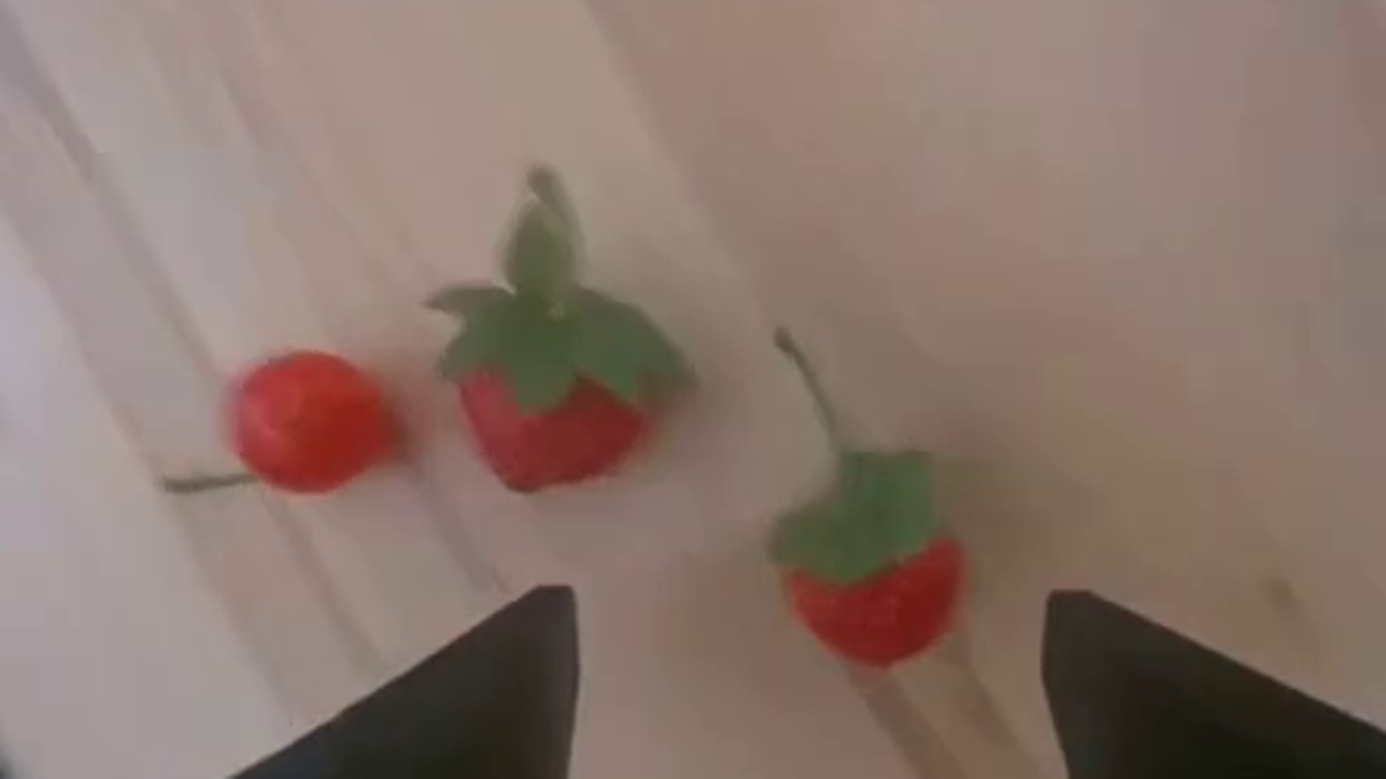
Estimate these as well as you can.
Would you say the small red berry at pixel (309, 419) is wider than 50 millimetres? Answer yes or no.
no
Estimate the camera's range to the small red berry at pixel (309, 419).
163 millimetres
